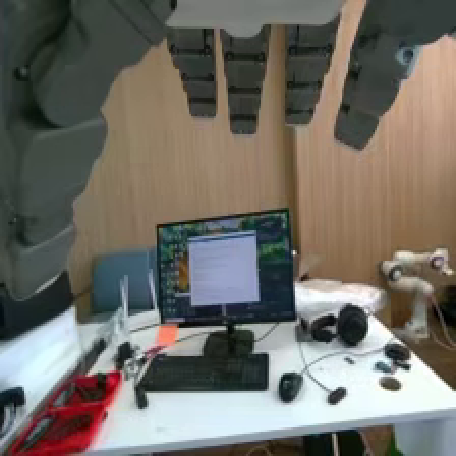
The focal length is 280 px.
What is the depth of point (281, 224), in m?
1.066
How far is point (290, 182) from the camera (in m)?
2.724
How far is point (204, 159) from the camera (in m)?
2.724
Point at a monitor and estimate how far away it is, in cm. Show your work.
Position in the image: (229, 271)
Edges: (160, 278), (292, 272)
Size in the image = sqrt((292 - 160)^2 + (278 - 272)^2) = 132 px
True size: about 52.9 cm
Distance from the camera = focal length * true size / size in the image = 280 * 52.9 / 132 = 112.2 cm
